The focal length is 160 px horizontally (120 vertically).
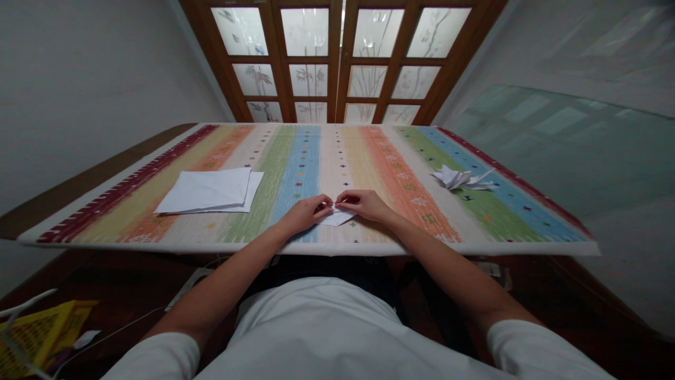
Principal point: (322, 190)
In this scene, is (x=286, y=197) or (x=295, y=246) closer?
(x=295, y=246)

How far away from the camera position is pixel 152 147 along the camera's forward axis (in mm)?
714

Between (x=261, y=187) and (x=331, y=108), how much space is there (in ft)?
7.072

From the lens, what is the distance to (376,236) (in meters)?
0.378

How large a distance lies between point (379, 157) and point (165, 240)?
0.714 metres

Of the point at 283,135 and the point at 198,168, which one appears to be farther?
the point at 283,135

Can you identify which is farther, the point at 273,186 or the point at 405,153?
the point at 405,153

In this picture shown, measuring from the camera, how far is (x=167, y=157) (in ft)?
2.104

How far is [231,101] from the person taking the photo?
2.001 m

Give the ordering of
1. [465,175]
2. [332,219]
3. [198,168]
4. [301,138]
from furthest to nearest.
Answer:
[301,138], [198,168], [465,175], [332,219]

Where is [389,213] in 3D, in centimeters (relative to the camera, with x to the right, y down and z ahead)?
(14.4, 6.5, 35.5)

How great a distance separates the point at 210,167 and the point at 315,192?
0.400 metres

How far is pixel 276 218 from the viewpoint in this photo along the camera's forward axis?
419mm

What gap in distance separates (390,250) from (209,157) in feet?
2.394

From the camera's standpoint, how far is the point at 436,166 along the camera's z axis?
1.953ft

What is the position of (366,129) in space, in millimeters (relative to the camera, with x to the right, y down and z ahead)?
(228, -430, 865)

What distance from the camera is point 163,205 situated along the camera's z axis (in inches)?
16.58

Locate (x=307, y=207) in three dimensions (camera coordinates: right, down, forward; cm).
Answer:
(-3.3, 4.7, 34.8)

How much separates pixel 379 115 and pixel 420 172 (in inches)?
79.01

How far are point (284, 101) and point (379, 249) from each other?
2.341 m

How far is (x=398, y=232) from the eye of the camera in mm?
350

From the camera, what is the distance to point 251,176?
1.745ft

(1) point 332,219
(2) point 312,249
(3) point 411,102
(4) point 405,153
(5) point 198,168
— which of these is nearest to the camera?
(2) point 312,249
